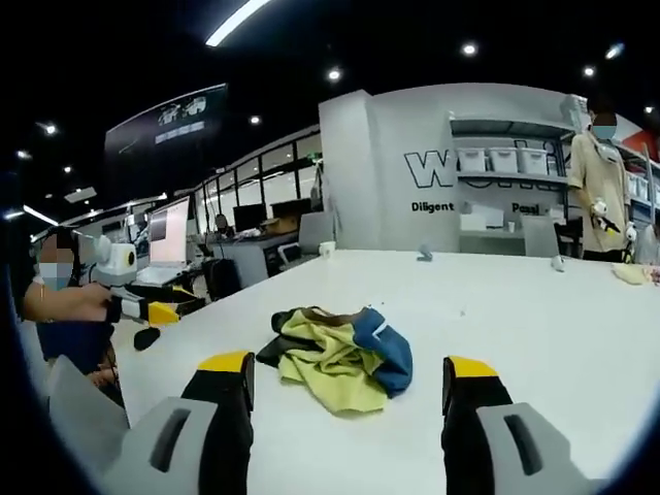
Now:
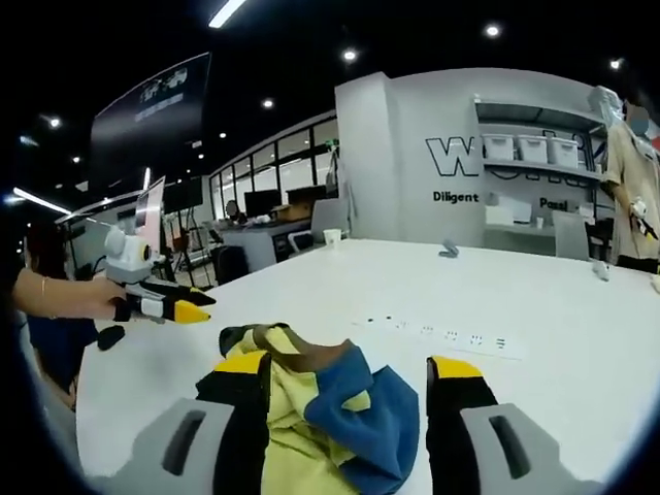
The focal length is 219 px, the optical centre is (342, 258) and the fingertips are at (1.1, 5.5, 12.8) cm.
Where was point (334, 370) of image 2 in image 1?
[364, 320]
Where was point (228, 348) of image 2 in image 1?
[281, 326]
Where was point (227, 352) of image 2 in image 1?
[281, 329]
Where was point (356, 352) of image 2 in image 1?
[373, 311]
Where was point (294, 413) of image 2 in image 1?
[342, 349]
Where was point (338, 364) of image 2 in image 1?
[364, 317]
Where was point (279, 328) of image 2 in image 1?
[316, 308]
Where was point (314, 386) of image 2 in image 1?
[351, 330]
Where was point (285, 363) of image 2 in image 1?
[328, 324]
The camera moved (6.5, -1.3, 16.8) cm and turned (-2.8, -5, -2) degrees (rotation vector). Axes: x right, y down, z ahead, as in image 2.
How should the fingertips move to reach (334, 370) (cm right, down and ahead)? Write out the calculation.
Same point in image 1: (364, 320)
Lens distortion: too large to triangulate
Estimated depth: about 16.9 cm
Right of the camera: about -0.6 cm
Down from the camera: about 9.6 cm
From the fingertips = (right, down, depth) - fingertips = (-0.6, 9.6, 16.9) - (1.1, 5.5, 12.8) = (-1.7, 4.1, 4.1) cm
Between the fingers? no
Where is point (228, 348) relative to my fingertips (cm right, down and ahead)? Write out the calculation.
Same point in image 1: (281, 326)
Lens distortion: too large to triangulate
Estimated depth: about 24.7 cm
Right of the camera: about -15.3 cm
Down from the camera: about 12.1 cm
From the fingertips = (right, down, depth) - fingertips = (-15.3, 12.1, 24.7) - (1.1, 5.5, 12.8) = (-16.4, 6.6, 11.9) cm
Between the fingers? no
